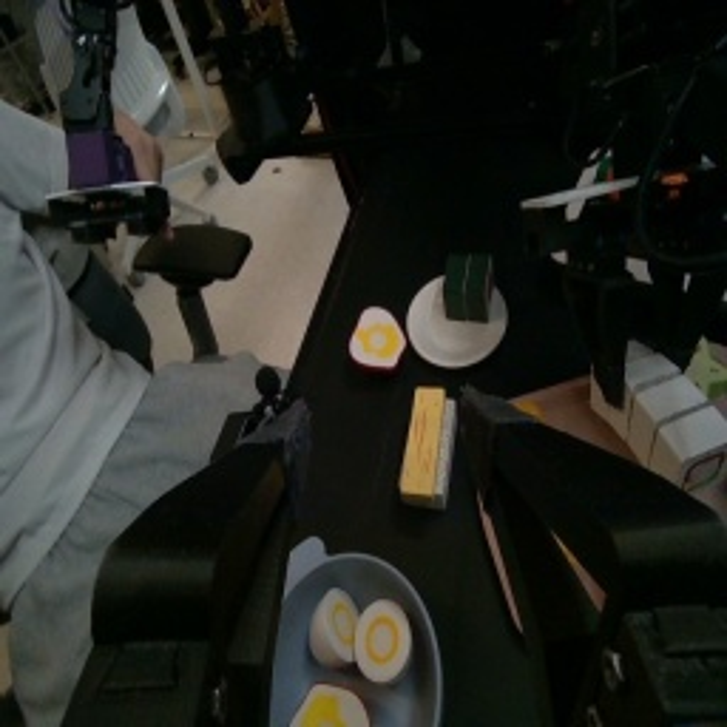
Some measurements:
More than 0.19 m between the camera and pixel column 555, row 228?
Yep.
